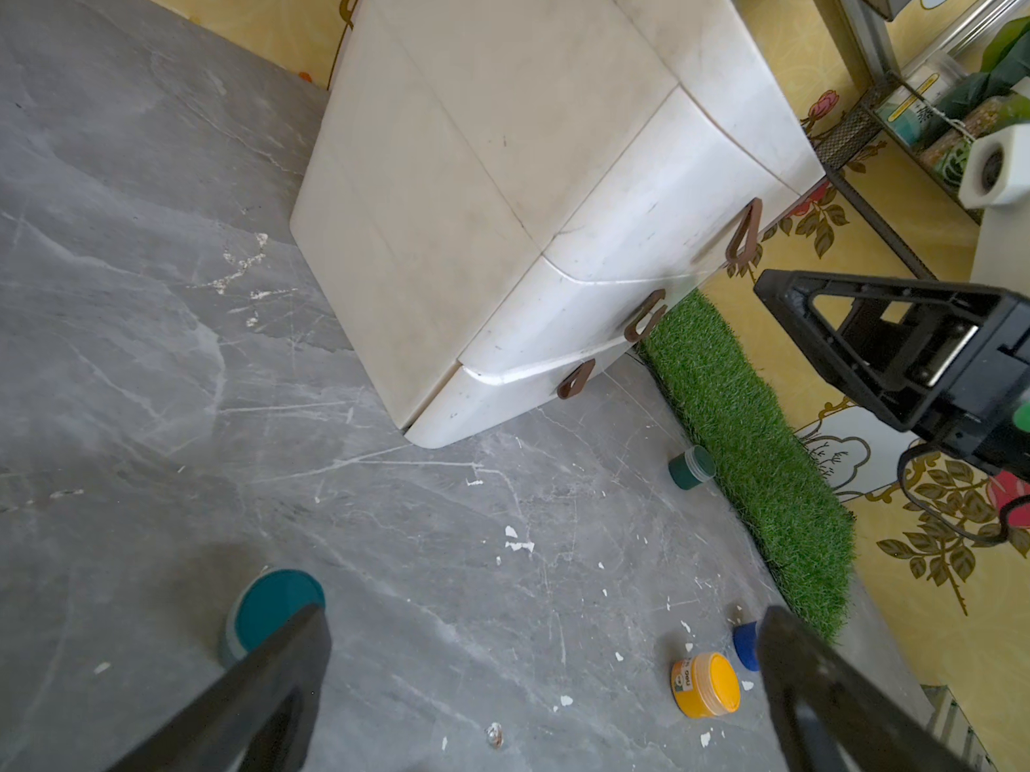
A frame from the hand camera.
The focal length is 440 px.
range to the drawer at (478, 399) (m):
0.254
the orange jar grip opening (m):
0.044
